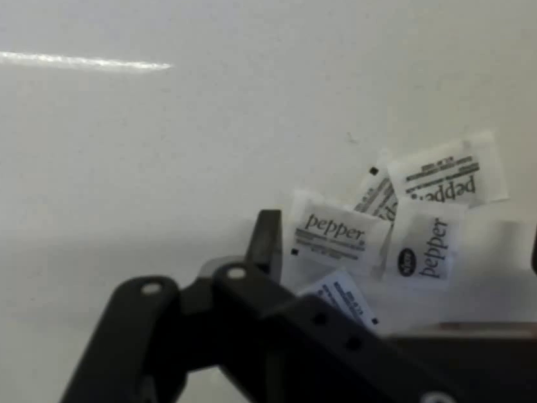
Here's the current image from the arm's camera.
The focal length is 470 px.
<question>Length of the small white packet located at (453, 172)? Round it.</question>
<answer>4 cm</answer>
